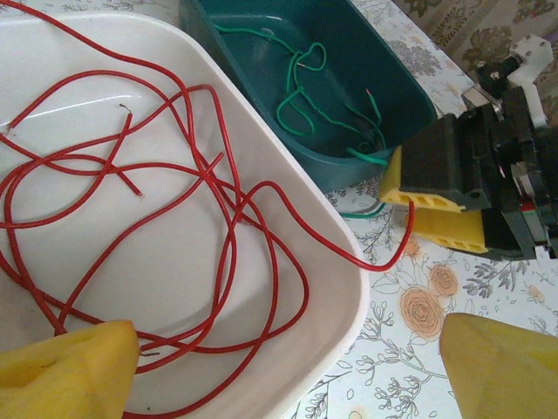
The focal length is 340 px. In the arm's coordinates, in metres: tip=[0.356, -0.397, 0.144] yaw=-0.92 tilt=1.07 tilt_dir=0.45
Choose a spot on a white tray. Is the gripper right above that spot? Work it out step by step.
White tray: at (155, 281)
Spot straight below the gripper: (215, 384)
Gap right in the image ≈ -0.042 m
Gap up in the image ≈ 0.054 m
Image right, in the arm's axes = (cos(yaw), sin(yaw)) = (cos(-0.92), sin(-0.92)) = (0.606, -0.796)
Image up, in the arm's axes = (-sin(yaw), cos(yaw)) = (0.796, 0.606)
Move = gap right * image right + gap up * image up = -0.042 * (0.606, -0.796) + 0.054 * (0.796, 0.606) = (0.018, 0.066) m
New position = tip + move = (0.356, -0.397) + (0.018, 0.066) = (0.374, -0.331) m
Distance to move = sqrt(0.018^2 + 0.066^2) = 0.068 m
Lined up (within 0.02 m)? 0.068 >= 0.02, so no
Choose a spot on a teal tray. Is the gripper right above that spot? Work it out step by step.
Teal tray: at (363, 63)
Spot straight below the gripper: (215, 384)
Gap right in the image ≈ 0.106 m
Gap up in the image ≈ 0.274 m
Image right, in the arm's axes = (cos(yaw), sin(yaw)) = (cos(-0.92), sin(-0.92)) = (0.606, -0.796)
Image up, in the arm's axes = (-sin(yaw), cos(yaw)) = (0.796, 0.606)
Move = gap right * image right + gap up * image up = 0.106 * (0.606, -0.796) + 0.274 * (0.796, 0.606) = (0.282, 0.082) m
New position = tip + move = (0.356, -0.397) + (0.282, 0.082) = (0.638, -0.315) m
Distance to move = sqrt(0.282^2 + 0.082^2) = 0.294 m
Lined up (within 0.02 m)? 0.294 >= 0.02, so no
